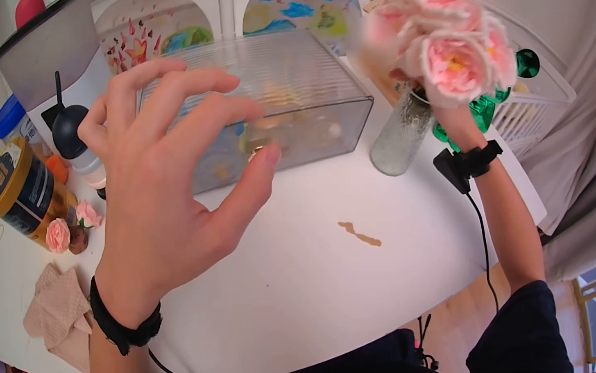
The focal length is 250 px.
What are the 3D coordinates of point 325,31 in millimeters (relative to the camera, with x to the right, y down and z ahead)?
(84, -489, 682)

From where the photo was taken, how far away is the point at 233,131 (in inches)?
14.16

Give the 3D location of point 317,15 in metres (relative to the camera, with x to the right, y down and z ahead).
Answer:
(0.056, -0.526, 0.642)

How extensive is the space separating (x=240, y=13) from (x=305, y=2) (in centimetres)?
20.3

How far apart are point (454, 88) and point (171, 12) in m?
0.646

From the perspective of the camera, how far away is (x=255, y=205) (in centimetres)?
13.9

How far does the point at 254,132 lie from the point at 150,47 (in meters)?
0.474

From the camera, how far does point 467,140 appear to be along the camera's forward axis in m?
0.264

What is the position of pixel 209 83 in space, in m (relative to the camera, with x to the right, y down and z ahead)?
(-0.055, -0.063, 0.139)

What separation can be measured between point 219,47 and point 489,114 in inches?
27.10

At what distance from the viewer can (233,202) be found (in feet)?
0.438

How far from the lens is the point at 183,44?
55.5 centimetres

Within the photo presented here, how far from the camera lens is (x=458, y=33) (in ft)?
0.534

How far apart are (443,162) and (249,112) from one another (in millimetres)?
288

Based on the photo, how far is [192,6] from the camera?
1.551ft

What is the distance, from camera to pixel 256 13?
57.7 cm

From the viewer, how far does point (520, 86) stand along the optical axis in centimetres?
60.5
